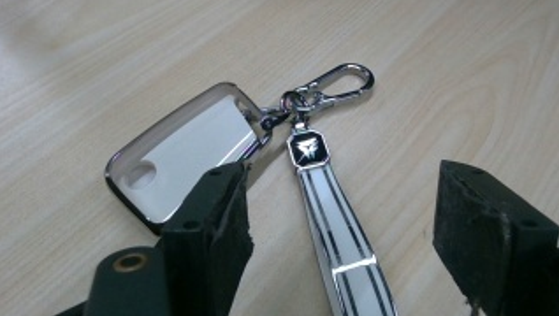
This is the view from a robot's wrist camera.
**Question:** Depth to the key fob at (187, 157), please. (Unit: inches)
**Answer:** About 6.1 in.

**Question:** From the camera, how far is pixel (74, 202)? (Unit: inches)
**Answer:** Its depth is about 6.2 in.

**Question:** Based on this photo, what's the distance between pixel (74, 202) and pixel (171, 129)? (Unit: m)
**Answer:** 0.048 m or so.

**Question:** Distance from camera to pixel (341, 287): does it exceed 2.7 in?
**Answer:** yes

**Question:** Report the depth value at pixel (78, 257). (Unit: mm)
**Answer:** The camera is 148 mm from pixel (78, 257).

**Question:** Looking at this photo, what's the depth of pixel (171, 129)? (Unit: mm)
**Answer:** About 161 mm.

